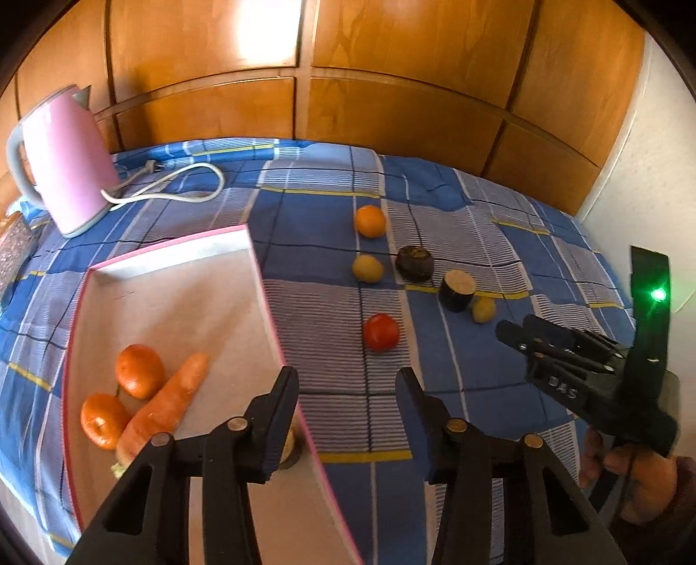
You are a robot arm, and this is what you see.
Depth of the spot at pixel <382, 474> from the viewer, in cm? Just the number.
15.3

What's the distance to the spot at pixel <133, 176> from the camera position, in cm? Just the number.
32.9

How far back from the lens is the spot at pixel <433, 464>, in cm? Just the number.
6.0

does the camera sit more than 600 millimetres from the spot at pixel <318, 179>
no

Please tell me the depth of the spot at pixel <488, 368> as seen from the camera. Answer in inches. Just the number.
8.5

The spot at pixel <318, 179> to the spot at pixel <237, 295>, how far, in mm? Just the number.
221

